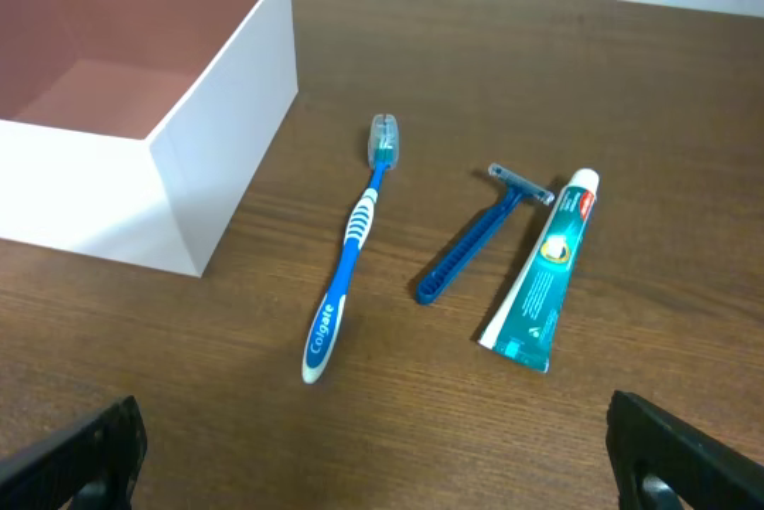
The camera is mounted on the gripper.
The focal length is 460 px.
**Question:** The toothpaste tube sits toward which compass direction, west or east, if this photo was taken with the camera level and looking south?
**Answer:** west

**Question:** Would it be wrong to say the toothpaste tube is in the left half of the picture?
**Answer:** yes

